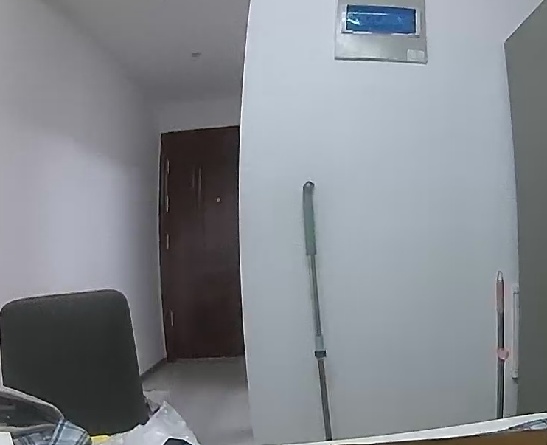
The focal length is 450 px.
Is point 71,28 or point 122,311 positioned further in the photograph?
point 71,28

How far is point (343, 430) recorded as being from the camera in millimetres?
1412

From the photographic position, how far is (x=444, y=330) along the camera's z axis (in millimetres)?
1412

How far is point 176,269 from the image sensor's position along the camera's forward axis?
166.44 inches

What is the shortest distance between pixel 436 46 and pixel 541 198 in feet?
2.237

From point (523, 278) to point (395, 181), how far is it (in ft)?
1.801

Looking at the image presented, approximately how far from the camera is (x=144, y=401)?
1.126 metres

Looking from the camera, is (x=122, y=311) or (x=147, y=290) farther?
(x=147, y=290)

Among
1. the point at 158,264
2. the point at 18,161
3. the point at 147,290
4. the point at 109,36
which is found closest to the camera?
the point at 18,161

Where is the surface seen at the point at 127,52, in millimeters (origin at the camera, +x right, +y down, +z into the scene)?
(-1155, -1293, 3150)

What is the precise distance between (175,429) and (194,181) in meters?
3.900

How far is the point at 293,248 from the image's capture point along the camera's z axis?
1492 millimetres

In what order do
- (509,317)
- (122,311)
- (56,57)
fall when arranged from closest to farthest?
(122,311), (509,317), (56,57)

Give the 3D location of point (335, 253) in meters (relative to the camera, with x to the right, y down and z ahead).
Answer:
(0.204, 0.102, 1.475)

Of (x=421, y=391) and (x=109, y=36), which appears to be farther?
(x=109, y=36)

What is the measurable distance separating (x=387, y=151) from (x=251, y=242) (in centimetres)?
54.3

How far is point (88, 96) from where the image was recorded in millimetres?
2887

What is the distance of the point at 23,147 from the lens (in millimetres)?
2146

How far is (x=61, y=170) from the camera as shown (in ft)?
8.425

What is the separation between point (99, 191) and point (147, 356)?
1509mm

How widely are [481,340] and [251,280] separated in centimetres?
81.2

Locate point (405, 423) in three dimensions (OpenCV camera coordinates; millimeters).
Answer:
(438, 687, 1392)

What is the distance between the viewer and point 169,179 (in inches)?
169.72
